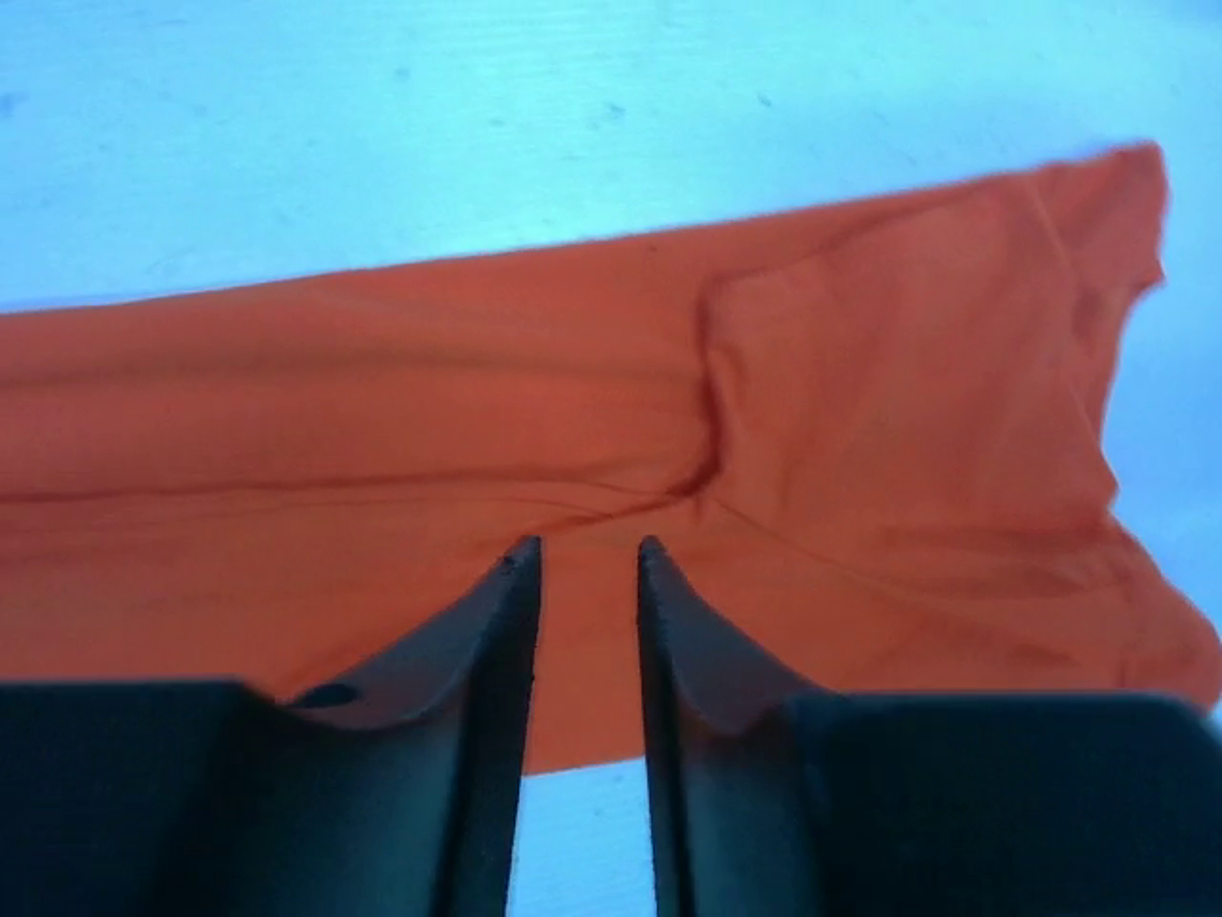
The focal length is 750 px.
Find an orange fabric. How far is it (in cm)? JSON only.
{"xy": [842, 402], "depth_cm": 30.2}
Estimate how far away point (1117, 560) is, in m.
0.34
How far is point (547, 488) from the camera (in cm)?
27.7
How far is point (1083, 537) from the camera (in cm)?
33.3
